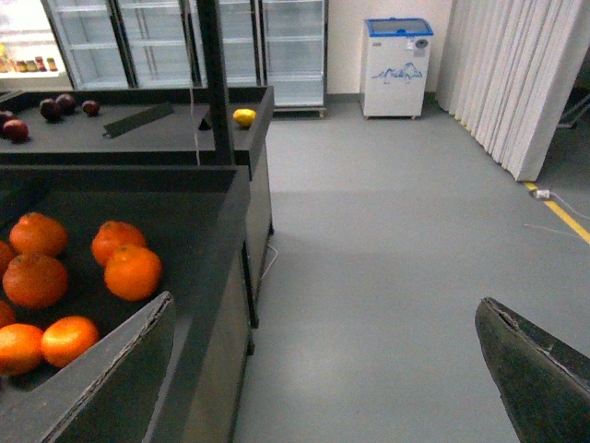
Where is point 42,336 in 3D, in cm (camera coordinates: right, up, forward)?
(-37.6, -16.5, 54.2)

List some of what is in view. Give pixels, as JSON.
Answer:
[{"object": "small roundish yellow lemon", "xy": [244, 116]}, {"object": "dark post", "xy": [214, 83]}, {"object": "white freezer", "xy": [394, 55]}]

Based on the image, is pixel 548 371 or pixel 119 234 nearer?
pixel 548 371

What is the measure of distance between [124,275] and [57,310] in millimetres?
138

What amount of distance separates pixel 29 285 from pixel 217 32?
0.628 meters

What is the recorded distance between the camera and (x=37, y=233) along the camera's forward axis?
73.3cm

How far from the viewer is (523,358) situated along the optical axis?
8.1 cm

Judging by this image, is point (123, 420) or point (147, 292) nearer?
point (123, 420)

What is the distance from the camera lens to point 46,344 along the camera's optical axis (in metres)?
0.517

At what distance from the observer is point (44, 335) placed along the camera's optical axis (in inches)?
20.97

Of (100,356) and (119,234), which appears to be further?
(119,234)

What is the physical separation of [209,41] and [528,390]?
0.903 meters

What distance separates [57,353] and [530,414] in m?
0.595

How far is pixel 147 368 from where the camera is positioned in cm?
8.3

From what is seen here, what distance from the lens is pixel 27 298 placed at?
0.608 metres

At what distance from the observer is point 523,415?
82 mm

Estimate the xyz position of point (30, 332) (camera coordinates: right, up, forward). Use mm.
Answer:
(-400, -161, 550)

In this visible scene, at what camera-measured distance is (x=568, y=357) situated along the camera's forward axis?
0.074 metres
